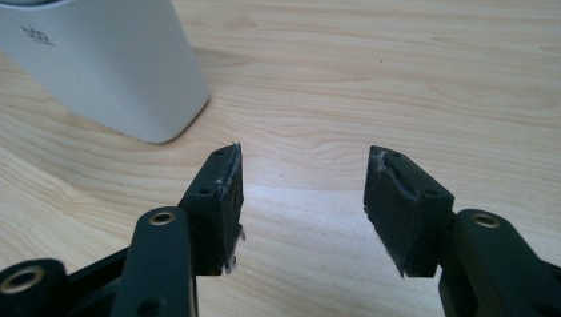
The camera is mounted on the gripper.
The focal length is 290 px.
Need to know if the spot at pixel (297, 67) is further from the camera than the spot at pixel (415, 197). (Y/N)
Y
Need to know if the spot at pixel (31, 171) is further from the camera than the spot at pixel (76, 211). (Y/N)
Y
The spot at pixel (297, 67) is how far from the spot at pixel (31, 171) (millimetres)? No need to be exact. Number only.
236
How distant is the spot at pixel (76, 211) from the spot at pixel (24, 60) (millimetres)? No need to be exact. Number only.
113
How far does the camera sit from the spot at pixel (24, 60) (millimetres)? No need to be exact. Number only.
204
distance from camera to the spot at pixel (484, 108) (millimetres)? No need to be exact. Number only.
195
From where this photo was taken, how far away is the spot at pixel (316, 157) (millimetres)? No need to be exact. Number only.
194
